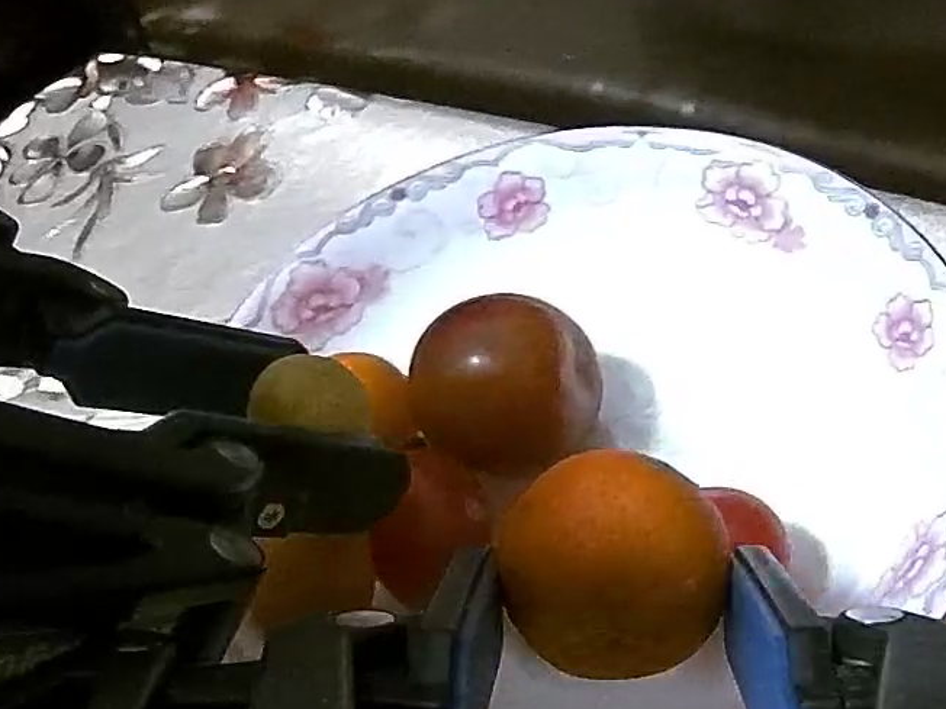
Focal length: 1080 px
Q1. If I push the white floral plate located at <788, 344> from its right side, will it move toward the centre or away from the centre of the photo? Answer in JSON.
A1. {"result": "toward the centre"}

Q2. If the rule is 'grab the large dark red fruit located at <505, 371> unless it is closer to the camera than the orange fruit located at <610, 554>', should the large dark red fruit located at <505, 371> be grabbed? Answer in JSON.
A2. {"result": "yes"}

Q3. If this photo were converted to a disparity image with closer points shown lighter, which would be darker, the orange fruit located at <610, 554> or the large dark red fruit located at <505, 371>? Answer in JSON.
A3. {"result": "the large dark red fruit"}

